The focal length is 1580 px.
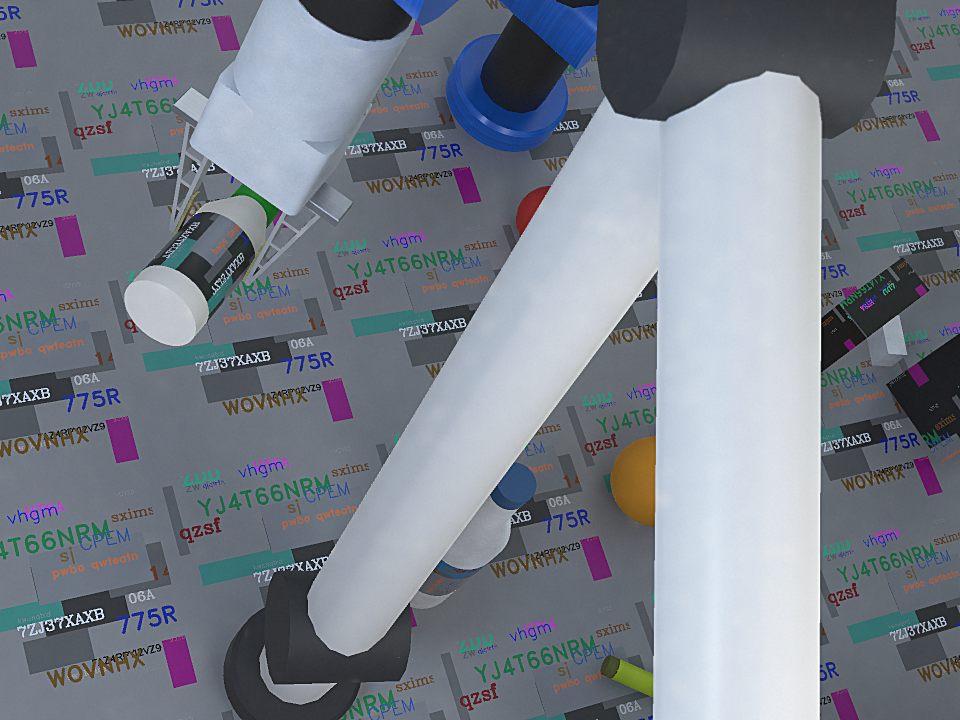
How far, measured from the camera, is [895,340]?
5.097ft

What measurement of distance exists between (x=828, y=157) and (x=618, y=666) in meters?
0.627

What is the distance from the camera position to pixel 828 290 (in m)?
1.588

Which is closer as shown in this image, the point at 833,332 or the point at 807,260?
the point at 807,260

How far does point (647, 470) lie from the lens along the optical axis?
135.4cm

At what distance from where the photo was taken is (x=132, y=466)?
1.274m

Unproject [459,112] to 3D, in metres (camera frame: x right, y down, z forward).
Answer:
(-0.019, -0.235, 1.504)

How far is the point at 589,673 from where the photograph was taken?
4.379 ft

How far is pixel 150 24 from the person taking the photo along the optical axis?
4.745ft

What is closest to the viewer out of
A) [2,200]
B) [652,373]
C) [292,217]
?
[292,217]

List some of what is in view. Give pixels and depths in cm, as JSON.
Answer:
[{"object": "block", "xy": [887, 344], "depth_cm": 154.8}]

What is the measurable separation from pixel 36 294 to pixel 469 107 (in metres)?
0.441

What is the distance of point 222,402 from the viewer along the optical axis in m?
1.322

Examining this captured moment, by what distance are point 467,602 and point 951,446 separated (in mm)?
520

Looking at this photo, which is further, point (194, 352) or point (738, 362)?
point (194, 352)

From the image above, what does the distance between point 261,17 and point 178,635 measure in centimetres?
58.7

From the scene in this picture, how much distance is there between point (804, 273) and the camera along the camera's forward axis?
1.897ft

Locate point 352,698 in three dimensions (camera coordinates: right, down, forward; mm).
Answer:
(-99, 262, 1223)
